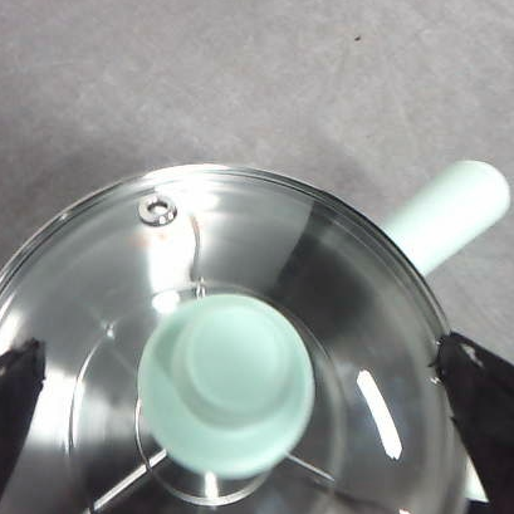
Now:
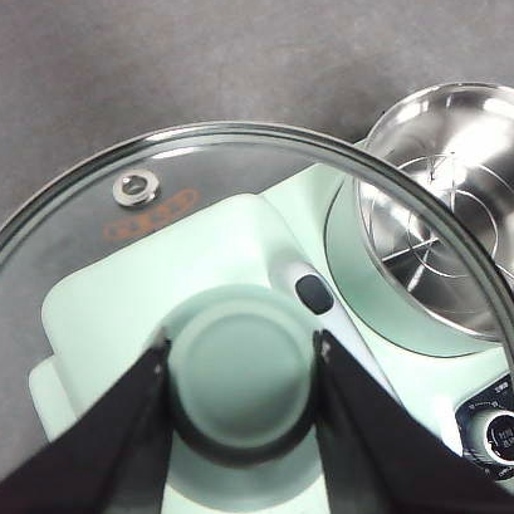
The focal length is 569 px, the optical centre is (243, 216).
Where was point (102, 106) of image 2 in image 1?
out of view
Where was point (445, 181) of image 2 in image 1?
hidden
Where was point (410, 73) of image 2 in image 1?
[166, 148]
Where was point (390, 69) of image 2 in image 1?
[138, 147]
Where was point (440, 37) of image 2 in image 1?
[200, 91]
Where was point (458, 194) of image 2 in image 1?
hidden
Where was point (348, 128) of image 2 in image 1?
hidden
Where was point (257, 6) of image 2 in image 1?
out of view
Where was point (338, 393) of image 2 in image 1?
on the gripper
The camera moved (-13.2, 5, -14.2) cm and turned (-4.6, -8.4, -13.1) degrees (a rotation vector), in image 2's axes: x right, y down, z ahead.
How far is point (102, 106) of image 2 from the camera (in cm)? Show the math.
Match in image 1: out of view, so can't triangulate
Depth by eye ≈ 48.8 cm
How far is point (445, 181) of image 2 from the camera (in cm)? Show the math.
Match in image 1: hidden, so can't triangulate
Depth by eye ≈ 38.7 cm
